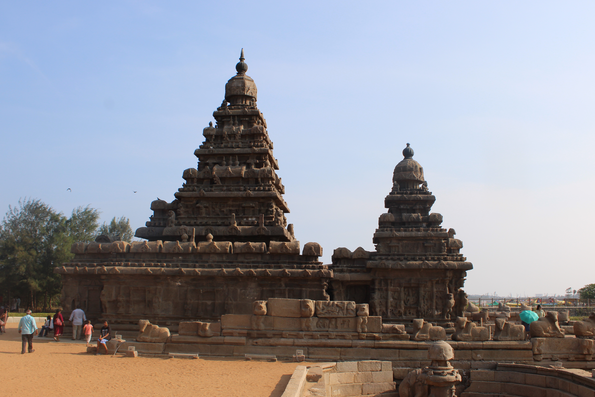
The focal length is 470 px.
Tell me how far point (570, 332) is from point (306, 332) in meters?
8.35

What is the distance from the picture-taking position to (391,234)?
2463cm

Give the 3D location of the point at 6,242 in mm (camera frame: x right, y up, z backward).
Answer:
(-23198, -3487, -38089)

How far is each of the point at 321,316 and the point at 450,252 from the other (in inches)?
529

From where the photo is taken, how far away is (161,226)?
25.1 m

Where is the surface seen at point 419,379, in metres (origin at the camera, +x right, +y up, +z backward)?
(2.92, -4.34, -11.21)

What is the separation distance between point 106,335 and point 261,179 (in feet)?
36.4

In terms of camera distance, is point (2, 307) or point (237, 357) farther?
point (2, 307)

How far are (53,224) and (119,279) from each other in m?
26.3

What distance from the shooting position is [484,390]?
509 inches

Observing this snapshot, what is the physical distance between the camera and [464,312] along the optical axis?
23.1 metres

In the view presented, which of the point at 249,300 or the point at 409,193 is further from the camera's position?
the point at 409,193

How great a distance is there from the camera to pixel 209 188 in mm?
24546

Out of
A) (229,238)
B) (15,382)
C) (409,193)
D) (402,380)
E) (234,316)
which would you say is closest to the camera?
(15,382)

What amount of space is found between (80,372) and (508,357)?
37.6ft

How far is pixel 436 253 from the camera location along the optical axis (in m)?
23.2

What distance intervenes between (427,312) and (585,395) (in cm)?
1148

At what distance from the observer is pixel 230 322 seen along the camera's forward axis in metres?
14.3

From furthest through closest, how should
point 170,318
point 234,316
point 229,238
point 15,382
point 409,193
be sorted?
point 409,193 → point 229,238 → point 170,318 → point 234,316 → point 15,382

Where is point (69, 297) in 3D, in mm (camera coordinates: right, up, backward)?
(-9734, -4223, -20288)

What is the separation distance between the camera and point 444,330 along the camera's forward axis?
1400 centimetres

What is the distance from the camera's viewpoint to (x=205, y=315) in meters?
19.3

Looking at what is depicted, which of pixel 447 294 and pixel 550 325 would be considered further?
pixel 447 294
